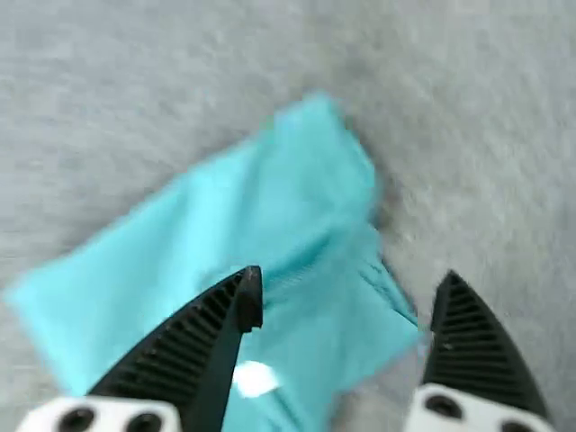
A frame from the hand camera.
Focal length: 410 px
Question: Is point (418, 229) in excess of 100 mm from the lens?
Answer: yes

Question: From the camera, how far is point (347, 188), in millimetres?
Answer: 209

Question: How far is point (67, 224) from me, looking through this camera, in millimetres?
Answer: 204

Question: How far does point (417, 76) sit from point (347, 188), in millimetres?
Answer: 70

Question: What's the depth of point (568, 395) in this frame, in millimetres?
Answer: 215

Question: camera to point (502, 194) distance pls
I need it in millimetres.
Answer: 216

